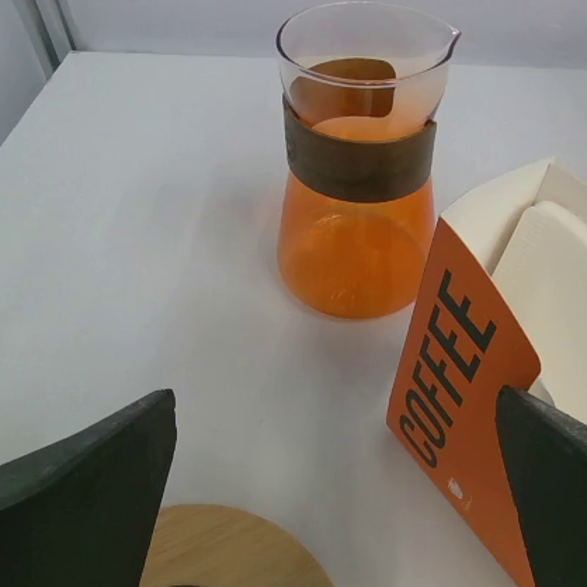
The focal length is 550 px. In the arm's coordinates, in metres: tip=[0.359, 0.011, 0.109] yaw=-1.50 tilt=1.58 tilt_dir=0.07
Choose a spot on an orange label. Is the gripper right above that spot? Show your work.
Orange label: pixel (468, 347)
Spot straight below the gripper: (340, 534)
Error right in the picture ≈ 0.038 m
Error up in the picture ≈ 0.019 m
Picture right, in the arm's axes = (cos(yaw), sin(yaw)) = (cos(-1.50), sin(-1.50)) = (0.071, -0.997)
Picture up, in the arm's axes = (-sin(yaw), cos(yaw)) = (0.997, 0.071)
Move = error right × picture right + error up × picture up = 0.038 × (0.071, -0.997) + 0.019 × (0.997, 0.071) = (0.022, -0.037) m
Goal = tip + move = (0.359, 0.011) + (0.022, -0.037) = (0.381, -0.026) m
Distance to move = √(0.022² + (-0.037)²) = 0.043 m
Lined up (within 0.02 m)? 0.043 ≥ 0.02, so no
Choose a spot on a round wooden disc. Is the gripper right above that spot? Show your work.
Round wooden disc: pixel (223, 549)
Spot straight below the gripper: (340, 534)
Error right in the picture ≈ -0.043 m
Error up in the picture ≈ -0.014 m
Picture right, in the arm's axes = (cos(yaw), sin(yaw)) = (cos(-1.50), sin(-1.50)) = (0.071, -0.997)
Picture up, in the arm's axes = (-sin(yaw), cos(yaw)) = (0.997, 0.071)
Move = error right × picture right + error up × picture up = -0.043 × (0.071, -0.997) + (-0.014) × (0.997, 0.071) = (-0.017, 0.042) m
Goal = tip + move = (0.359, 0.011) + (-0.017, 0.042) = (0.342, 0.053) m
Distance to move = √((-0.017)² + 0.042²) = 0.045 m
Lined up (within 0.02 m)? 0.045 ≥ 0.02, so no
